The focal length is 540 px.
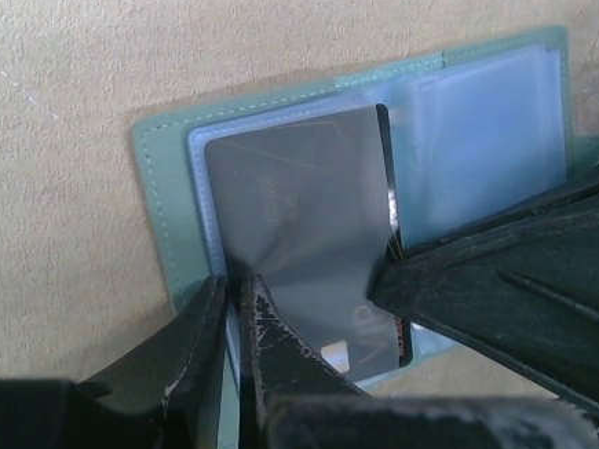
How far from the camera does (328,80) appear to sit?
158 mm

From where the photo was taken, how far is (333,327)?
0.172 metres

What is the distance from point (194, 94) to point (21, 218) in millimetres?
54

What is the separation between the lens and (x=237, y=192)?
0.149 meters

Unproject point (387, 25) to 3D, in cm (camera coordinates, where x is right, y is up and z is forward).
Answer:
(2.7, 6.1, 16.3)

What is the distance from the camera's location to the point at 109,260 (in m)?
0.139

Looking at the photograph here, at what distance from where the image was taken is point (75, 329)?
139mm

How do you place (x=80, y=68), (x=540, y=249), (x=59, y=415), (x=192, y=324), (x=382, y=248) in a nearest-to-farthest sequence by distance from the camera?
(x=59, y=415) < (x=192, y=324) < (x=80, y=68) < (x=540, y=249) < (x=382, y=248)

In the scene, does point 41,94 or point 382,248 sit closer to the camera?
point 41,94

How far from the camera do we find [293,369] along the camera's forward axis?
8.4cm

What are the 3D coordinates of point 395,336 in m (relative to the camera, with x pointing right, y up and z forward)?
(0.032, -0.038, 0.186)

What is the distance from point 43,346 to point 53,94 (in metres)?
0.064

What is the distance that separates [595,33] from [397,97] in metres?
0.097

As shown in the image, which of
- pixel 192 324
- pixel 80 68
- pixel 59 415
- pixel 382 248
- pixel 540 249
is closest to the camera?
pixel 59 415

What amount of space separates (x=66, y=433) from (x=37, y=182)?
10.7 cm

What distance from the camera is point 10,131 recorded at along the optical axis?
0.397 feet

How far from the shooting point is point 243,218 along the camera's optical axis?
0.494 feet

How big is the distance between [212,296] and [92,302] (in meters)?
0.039

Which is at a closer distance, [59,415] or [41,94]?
[59,415]

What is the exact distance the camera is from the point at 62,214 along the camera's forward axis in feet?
0.429

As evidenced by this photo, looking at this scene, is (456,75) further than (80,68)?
Yes

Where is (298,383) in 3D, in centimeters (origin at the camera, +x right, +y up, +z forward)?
(0.0, -1.0, 3.4)
